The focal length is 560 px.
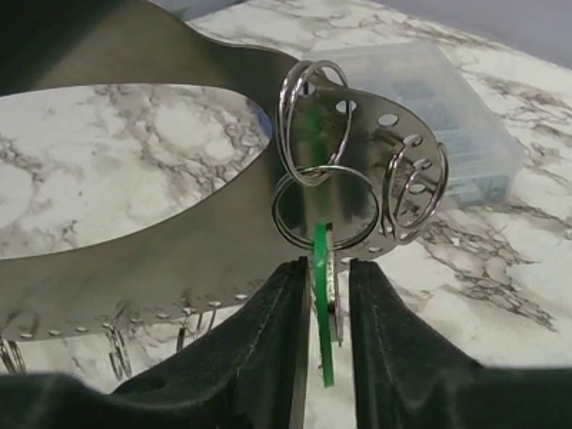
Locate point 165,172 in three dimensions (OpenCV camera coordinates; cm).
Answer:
(-9.7, -3.5, 47.0)

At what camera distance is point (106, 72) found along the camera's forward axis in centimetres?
10.3

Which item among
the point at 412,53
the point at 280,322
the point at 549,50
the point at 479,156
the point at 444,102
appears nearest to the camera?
the point at 280,322

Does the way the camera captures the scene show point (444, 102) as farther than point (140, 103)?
No

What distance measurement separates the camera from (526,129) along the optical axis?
1.619 ft

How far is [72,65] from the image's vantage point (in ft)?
0.333

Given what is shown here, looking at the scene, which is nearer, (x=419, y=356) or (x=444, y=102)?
(x=419, y=356)

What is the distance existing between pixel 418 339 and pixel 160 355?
0.891 feet

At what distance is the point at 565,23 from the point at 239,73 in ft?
1.926

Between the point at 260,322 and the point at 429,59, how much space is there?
1.517 feet

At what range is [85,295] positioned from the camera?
0.169 m

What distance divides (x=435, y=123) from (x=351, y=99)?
34.1cm

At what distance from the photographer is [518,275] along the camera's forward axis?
36.2 cm

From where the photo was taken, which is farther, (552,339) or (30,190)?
(30,190)

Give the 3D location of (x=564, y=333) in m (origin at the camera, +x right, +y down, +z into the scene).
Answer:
(0.169, 0.073, 0.325)

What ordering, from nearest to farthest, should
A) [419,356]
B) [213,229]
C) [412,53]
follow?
[419,356], [213,229], [412,53]

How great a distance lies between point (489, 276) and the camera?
36.3 centimetres

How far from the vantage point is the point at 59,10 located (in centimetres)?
9.3

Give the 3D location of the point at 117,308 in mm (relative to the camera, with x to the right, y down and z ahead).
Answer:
(-49, 28, 173)

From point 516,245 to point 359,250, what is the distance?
11.14 inches

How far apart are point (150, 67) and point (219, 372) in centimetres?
5.5

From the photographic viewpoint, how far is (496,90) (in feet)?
1.798

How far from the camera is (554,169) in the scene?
44.7 cm
